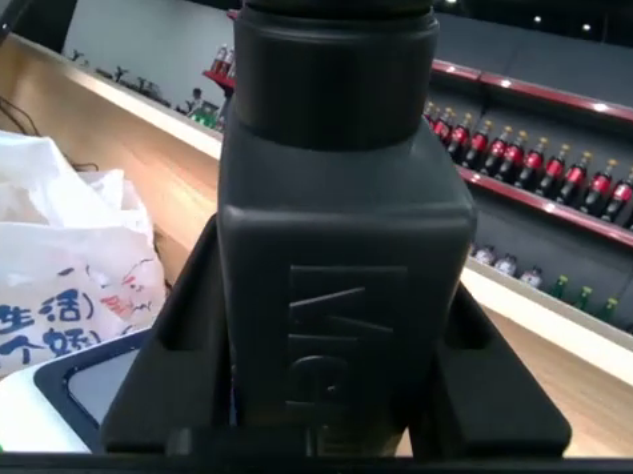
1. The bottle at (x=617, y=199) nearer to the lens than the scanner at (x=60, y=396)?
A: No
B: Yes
A
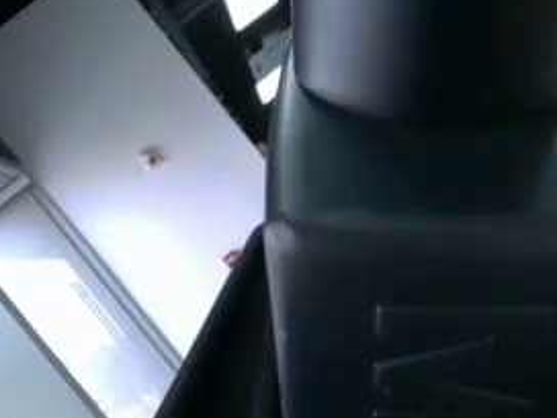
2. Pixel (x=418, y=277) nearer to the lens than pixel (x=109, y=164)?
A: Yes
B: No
A
